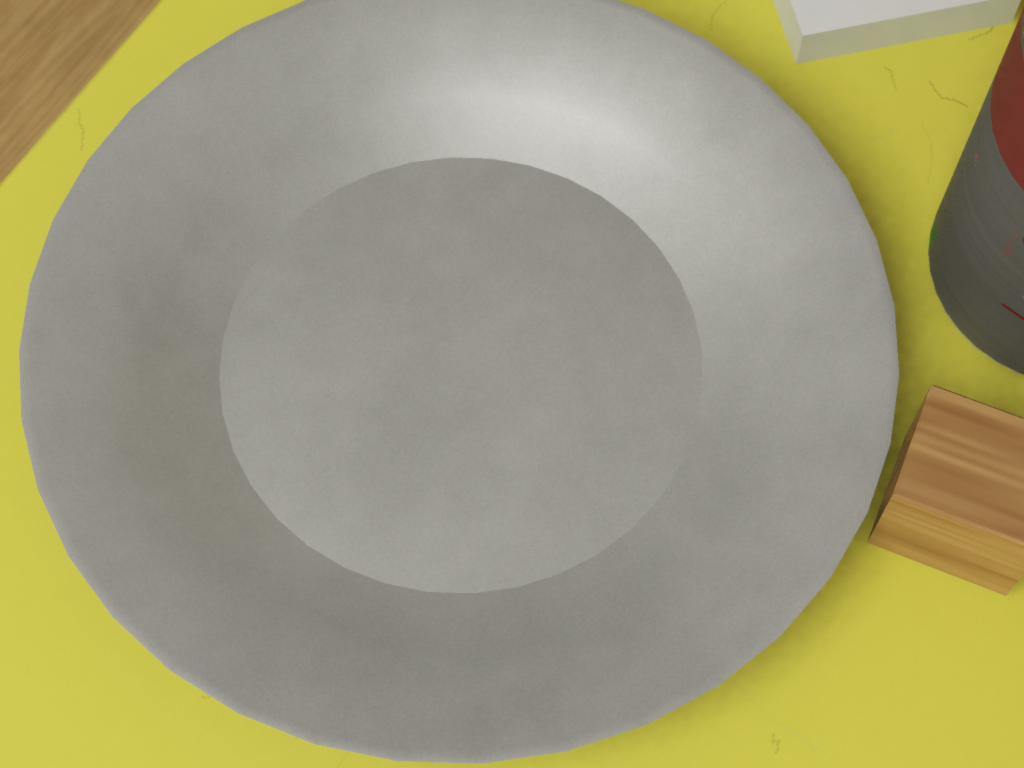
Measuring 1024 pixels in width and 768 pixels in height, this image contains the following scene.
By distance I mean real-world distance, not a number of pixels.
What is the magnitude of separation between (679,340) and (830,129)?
84 millimetres

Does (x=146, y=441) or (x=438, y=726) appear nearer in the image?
(x=438, y=726)

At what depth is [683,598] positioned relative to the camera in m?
0.443

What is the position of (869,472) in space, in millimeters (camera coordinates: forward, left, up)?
(445, -89, -22)

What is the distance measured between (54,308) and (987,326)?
0.244 meters

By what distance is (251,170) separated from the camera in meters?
0.499

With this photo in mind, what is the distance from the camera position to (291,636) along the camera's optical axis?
43.9 cm

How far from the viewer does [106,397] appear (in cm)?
46.3

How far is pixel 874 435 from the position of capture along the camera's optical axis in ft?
1.478

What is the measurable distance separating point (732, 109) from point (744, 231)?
3.5 centimetres

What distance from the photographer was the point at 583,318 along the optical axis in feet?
1.596

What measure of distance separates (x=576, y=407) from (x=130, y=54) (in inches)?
6.84

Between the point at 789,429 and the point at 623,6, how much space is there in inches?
5.20

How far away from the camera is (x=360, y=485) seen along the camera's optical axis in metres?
0.466

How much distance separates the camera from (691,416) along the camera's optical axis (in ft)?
1.556

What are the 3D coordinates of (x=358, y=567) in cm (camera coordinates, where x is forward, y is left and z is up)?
(45.6, 3.9, -4.7)

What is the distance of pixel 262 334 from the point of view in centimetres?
48.4

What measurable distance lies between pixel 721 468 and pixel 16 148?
1185mm

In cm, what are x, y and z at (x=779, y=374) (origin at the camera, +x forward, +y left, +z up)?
(47.1, -7.0, 0.2)

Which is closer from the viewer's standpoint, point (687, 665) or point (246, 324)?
point (687, 665)
